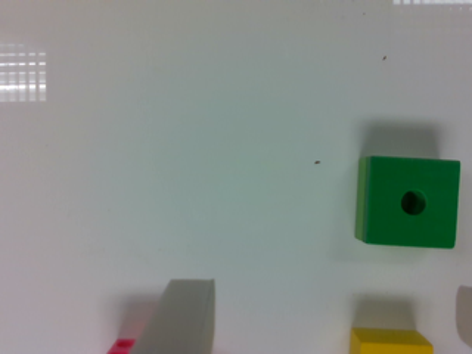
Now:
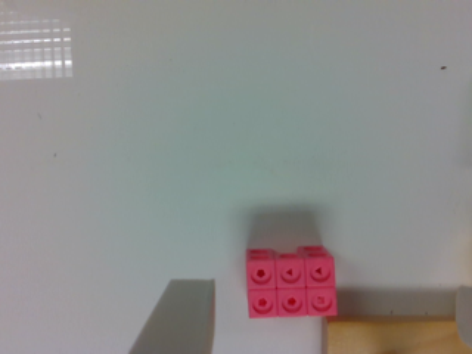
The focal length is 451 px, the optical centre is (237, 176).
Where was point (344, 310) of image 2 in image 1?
out of view
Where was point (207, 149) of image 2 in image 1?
[79, 236]
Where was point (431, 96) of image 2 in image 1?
[305, 190]
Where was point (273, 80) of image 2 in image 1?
[149, 169]
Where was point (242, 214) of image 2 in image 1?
[113, 303]
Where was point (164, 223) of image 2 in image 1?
[33, 310]
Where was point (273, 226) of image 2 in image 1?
[145, 316]
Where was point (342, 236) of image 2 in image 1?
[215, 328]
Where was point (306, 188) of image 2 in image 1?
[179, 278]
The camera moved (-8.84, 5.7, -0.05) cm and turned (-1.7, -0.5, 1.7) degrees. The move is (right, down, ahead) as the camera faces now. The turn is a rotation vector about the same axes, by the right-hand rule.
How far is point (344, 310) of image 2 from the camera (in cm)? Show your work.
In image 1: out of view, so can't triangulate
Depth by eye ≈ 33.9 cm
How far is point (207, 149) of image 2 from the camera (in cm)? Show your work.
In image 1: (79, 236)
Lens distortion: small
With the camera's turn undone = (79, 236) rotated by (1.7, 0.5, -1.7) degrees = (86, 227)
Parallax in x = 86 - 207 = -121 px
Pixels from centre = 86 - 237 = -151 px
Depth = (focal length · move right - pixels from centre · move ahead) / parallax = (451 · (-8.84) - (-151) · (-0.05)) / (-121) = (-3986.84 - 7.55) / (-121) = -3994.39 / (-121) = 33.0 cm
